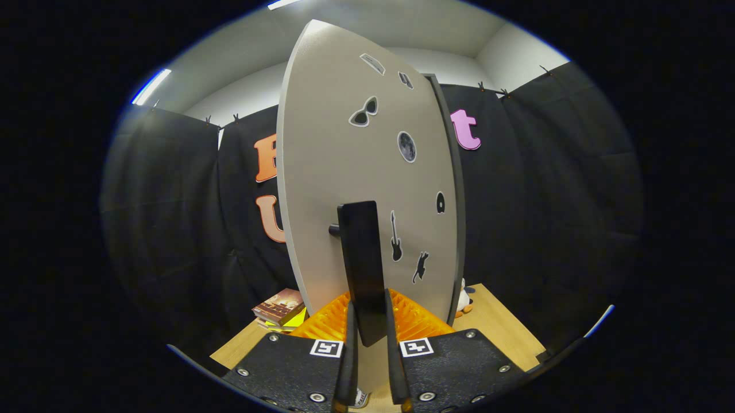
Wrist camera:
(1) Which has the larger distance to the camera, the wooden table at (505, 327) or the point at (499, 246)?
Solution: the point at (499, 246)
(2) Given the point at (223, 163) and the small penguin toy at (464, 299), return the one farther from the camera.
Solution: the point at (223, 163)
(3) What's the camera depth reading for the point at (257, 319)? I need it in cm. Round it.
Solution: 58 cm
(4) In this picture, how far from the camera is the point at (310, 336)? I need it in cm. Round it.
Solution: 7 cm
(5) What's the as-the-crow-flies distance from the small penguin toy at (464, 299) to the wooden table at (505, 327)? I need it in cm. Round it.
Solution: 24 cm
